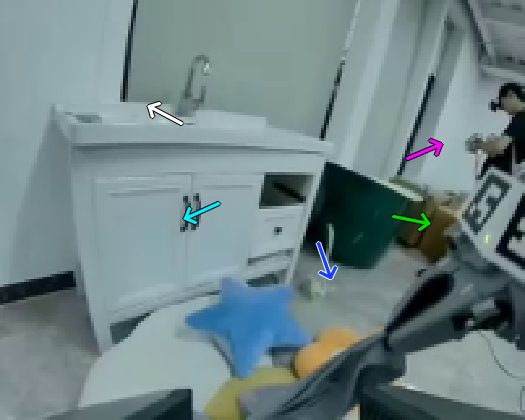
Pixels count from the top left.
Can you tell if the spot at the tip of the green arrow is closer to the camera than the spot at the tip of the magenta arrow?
yes
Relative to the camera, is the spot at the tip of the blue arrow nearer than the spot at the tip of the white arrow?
no
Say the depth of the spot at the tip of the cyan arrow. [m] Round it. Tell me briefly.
Close to 0.9 m.
